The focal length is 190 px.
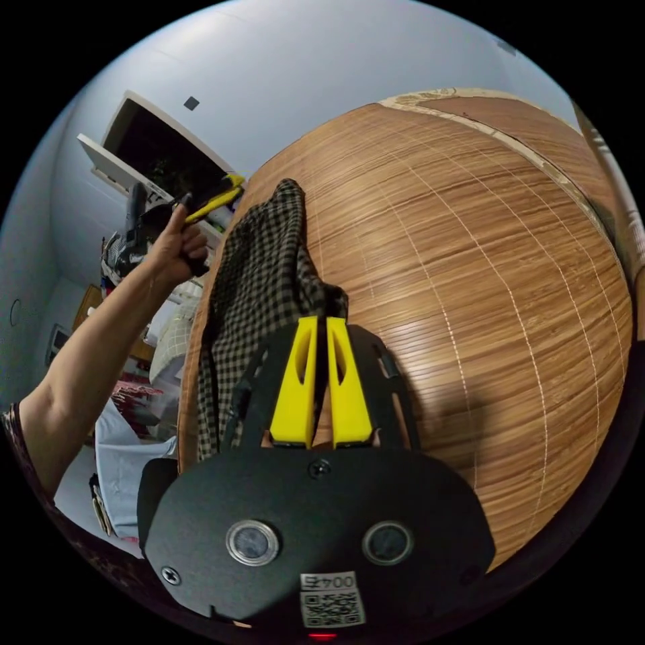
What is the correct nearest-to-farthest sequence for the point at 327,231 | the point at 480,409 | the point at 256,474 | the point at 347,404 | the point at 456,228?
1. the point at 256,474
2. the point at 347,404
3. the point at 480,409
4. the point at 456,228
5. the point at 327,231

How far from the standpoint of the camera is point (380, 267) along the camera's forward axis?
0.198 m

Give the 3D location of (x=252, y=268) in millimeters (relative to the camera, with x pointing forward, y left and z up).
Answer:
(309, 124, 105)

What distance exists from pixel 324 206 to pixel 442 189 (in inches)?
8.03

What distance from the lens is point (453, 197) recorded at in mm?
170

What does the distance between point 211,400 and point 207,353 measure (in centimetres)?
8.2

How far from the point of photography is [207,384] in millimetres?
255

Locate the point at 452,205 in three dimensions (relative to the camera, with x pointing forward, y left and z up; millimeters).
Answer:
(169, -159, 151)

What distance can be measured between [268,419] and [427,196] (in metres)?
0.294

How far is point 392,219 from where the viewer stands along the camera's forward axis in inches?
8.36

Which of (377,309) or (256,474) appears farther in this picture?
(377,309)

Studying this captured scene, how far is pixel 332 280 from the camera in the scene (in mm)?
229

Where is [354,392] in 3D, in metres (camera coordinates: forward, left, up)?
(0.075, -0.013, -0.026)

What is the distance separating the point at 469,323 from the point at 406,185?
0.740 ft

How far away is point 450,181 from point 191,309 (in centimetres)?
109.8

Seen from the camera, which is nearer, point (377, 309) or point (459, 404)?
point (459, 404)

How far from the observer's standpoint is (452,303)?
144 mm

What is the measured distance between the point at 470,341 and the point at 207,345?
1.195 ft

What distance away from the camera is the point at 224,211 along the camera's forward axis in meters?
2.456

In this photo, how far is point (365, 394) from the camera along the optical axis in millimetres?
74

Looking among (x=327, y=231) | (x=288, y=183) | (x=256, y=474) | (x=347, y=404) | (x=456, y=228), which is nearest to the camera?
(x=256, y=474)

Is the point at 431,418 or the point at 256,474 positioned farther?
the point at 431,418

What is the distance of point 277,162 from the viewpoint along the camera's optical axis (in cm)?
67.9
